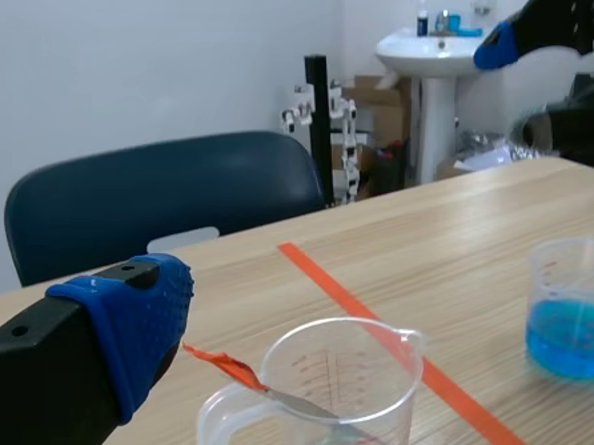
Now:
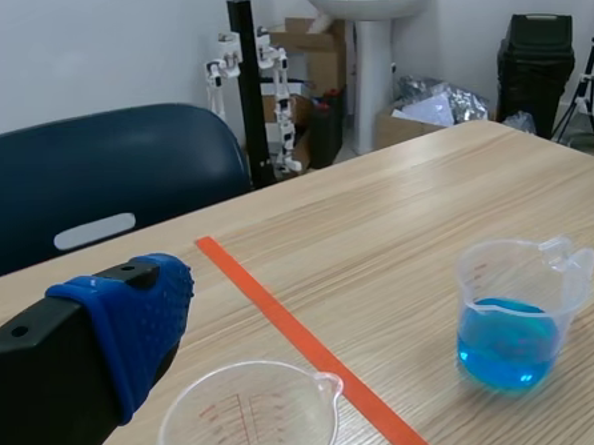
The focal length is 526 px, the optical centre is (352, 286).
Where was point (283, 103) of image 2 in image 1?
[350, 150]
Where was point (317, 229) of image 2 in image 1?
[390, 241]
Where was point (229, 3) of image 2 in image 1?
[307, 58]
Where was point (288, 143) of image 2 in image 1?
[352, 188]
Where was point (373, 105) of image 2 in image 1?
[435, 156]
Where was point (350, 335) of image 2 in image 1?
[422, 327]
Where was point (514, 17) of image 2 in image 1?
[578, 76]
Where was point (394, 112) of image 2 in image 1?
[456, 163]
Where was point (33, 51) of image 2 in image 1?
[136, 93]
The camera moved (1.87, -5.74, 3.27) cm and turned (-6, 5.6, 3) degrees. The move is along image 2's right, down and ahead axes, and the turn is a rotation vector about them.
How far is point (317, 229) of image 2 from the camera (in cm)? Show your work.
Same point in image 1: (390, 241)
Lens distortion: small
With the camera's turn undone = (390, 241) rotated by (6, -5.6, -3) degrees = (335, 184)
Shift in y = 184 - 229 = -45 px
Pixels from centre = 184 - 286 = -102 px
Depth = (focal length * move down - pixels from centre * move ahead) / shift = (526 * (-5.74) - (-102) * 3.27) / (-45) = (-3019.24 - (-333.54)) / (-45) = -2685.7 / (-45) = 59.7 cm
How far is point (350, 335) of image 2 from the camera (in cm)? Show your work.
Same point in image 1: (422, 327)
Lens distortion: small
With the camera's turn undone = (422, 327) rotated by (6, -5.6, -3) degrees = (371, 269)
Shift in y = 269 - 335 = -66 px
Pixels from centre = 269 - 286 = -17 px
Depth = (focal length * move down - pixels from centre * move ahead) / shift = (526 * (-5.74) - (-17) * 3.27) / (-66) = (-3019.24 - (-55.59)) / (-66) = -2963.65 / (-66) = 44.9 cm
